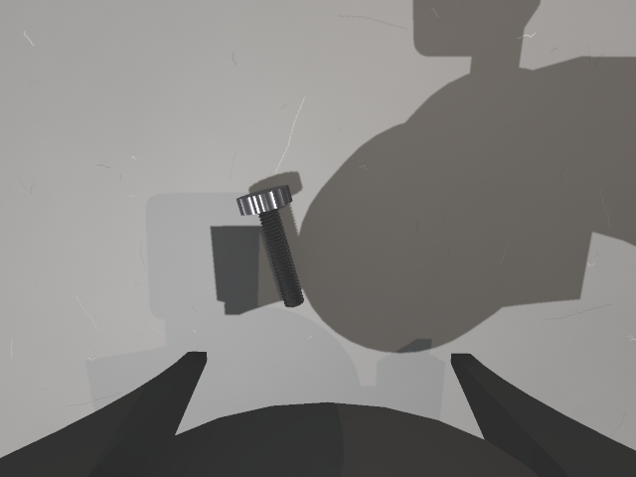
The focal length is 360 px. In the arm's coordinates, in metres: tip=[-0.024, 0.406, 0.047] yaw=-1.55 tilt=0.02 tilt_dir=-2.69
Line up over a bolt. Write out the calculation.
Bolt: pixel (275, 238)
Spot straight below the gripper: (327, 323)
Offset right in the picture ≈ -0.018 m
Offset up in the picture ≈ 0.040 m
Picture right, in the arm's axes = (cos(yaw), sin(yaw)) = (cos(-1.55), sin(-1.55)) = (0.021, -1.000)
Picture up, in the arm's axes = (-sin(yaw), cos(yaw)) = (1.000, 0.021)
Move = offset right · picture right + offset up · picture up = -0.018 · (0.021, -1.000) + 0.040 · (1.000, 0.021) = (0.040, 0.019) m
New position = tip + move = (-0.024, 0.406) + (0.040, 0.019) = (0.016, 0.425) m
Distance to move = √(0.040² + 0.019²) = 0.044 m
Lined up before moving (within 0.02 m)? 0.044 ≥ 0.02, so no
